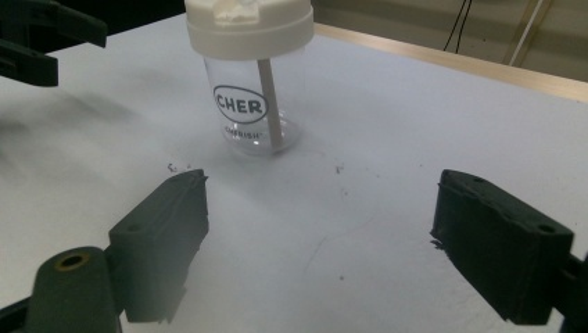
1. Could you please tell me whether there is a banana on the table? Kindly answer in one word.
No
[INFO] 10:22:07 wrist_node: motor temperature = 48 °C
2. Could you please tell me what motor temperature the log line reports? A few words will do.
48 °C
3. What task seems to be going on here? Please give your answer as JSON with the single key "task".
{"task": "The gripper, with its jaws open, seems to be approaching a container to pick it up"}
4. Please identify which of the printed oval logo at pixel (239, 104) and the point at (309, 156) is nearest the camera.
The printed oval logo at pixel (239, 104), by the look of it.
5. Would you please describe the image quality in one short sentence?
The image is somewhat dim and slightly grainy, but the main objects are easy to make out.
